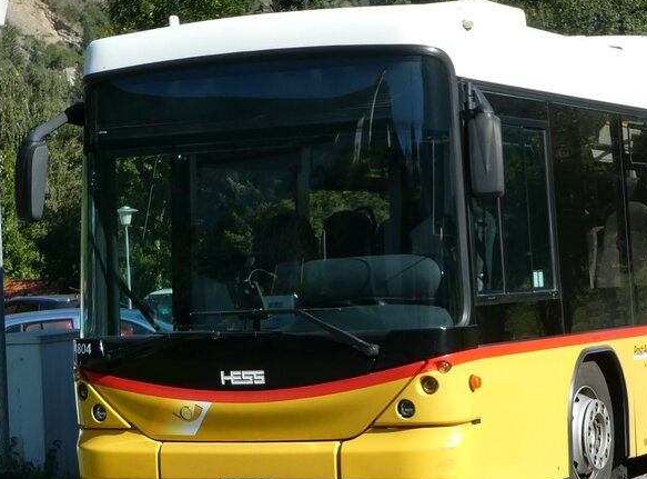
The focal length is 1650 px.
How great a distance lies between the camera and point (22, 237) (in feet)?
229

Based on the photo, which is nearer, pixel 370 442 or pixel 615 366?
pixel 370 442

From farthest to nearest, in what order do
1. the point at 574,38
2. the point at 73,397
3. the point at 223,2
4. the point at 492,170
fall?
1. the point at 223,2
2. the point at 73,397
3. the point at 574,38
4. the point at 492,170

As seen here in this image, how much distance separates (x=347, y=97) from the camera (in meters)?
9.05

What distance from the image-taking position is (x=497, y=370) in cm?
911

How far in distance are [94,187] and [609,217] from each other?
3.39 meters

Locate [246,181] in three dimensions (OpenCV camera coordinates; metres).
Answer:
(-0.43, -0.32, 9.29)

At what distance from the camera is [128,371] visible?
950 cm

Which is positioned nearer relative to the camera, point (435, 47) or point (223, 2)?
point (435, 47)

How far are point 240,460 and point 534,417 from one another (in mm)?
1732

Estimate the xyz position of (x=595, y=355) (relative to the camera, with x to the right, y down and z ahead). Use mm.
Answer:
(1728, 737, 10472)

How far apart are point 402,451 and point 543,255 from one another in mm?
1779

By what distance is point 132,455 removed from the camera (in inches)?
372

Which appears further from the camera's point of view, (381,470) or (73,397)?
(73,397)

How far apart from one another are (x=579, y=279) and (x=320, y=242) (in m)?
2.13

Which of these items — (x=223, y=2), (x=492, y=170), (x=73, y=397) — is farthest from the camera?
(x=223, y=2)

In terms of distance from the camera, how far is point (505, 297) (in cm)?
930

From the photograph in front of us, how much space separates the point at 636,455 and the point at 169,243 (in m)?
3.46

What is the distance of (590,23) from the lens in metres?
64.4

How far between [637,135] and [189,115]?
3.57m

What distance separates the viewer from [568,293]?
1012 cm

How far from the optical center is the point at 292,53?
30.3 ft

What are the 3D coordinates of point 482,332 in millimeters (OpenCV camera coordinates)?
(862, 507, 8981)
